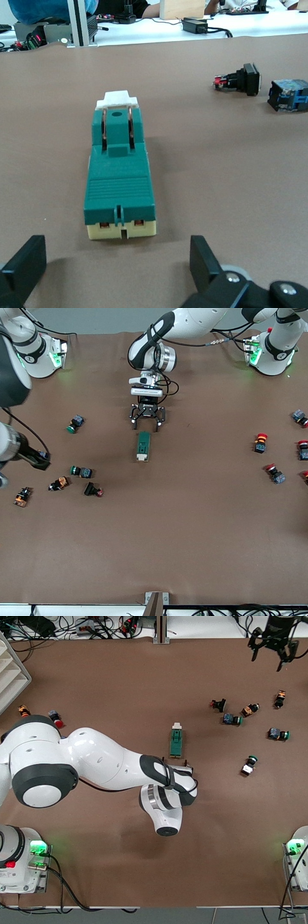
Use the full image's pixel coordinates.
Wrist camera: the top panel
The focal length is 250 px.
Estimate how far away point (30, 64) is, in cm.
53.7
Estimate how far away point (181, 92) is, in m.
0.367
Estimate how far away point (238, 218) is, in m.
0.172
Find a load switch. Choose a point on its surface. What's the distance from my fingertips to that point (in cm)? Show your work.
Where the fingertips would meet: at (117, 250), depth ≈ 16.4 cm
Load switch: at (119, 176), depth ≈ 16.7 cm
Ahead = object depth - fingertip depth = 16.7 - 16.4 = 0.3 cm
Right of the fingertips ≈ 0.1 cm
Down from the fingertips ≈ -4.9 cm
Distance = √(ahead² + right² + down²) = √(0.3² + 0.1² + (-4.9)²) = 4.9 cm
